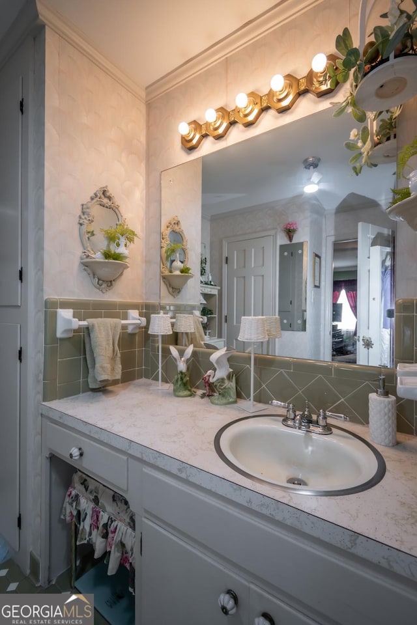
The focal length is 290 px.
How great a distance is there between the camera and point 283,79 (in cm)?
122

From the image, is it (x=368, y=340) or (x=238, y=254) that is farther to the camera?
(x=238, y=254)

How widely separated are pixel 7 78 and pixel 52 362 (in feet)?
4.94

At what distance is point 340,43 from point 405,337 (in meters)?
0.92

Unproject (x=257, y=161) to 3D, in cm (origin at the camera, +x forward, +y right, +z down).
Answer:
(137, 23, -71)

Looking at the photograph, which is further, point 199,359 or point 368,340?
point 199,359

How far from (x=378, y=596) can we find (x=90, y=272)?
1.54 m

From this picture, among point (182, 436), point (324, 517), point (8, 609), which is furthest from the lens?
point (8, 609)

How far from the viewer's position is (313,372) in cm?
119

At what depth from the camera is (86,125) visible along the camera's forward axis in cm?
148

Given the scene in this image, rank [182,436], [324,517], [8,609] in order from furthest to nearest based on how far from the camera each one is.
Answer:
[8,609], [182,436], [324,517]

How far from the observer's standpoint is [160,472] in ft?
2.92

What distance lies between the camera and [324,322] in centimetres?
119

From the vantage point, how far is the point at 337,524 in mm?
591

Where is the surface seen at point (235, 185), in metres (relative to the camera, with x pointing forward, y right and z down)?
(1.43, 0.13, -0.62)

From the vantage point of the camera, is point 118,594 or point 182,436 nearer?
point 182,436

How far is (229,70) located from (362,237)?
1.07 meters

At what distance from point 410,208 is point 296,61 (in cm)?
94

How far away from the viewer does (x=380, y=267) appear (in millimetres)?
1078

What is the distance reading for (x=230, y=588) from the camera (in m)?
0.74

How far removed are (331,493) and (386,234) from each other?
0.89 meters

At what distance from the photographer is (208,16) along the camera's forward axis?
130 cm

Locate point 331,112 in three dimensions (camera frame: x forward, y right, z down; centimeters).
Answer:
(116, 49, -80)
